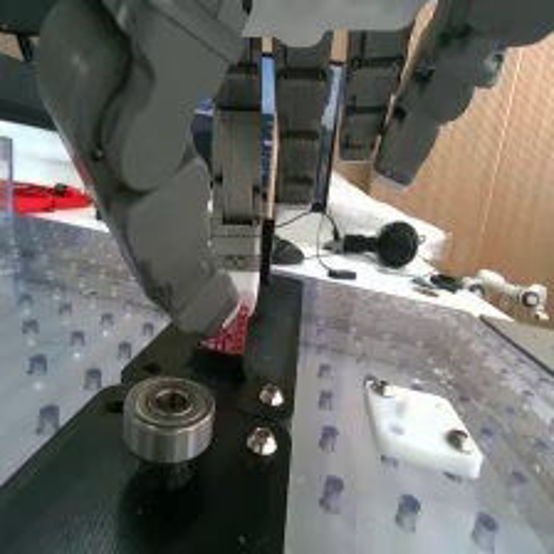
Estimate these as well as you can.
Measuring x from the photo's centre, increasing to the left, is the round metal bearing seen at (169, 419)'s horizontal error negative or positive?
positive

If you ran a tape measure from the lens to each object, which of the round metal bearing seen at (169, 419) or the white bracket seen at (424, 429) would give the larger reading?
the white bracket

A tray lid slides in from the camera's right side. Which is hidden first: the white bracket seen at (424, 429) or the round metal bearing seen at (169, 419)?
the white bracket

Would the lens need a shorter focus distance for the round metal bearing seen at (169, 419) than for the white bracket seen at (424, 429)?
yes

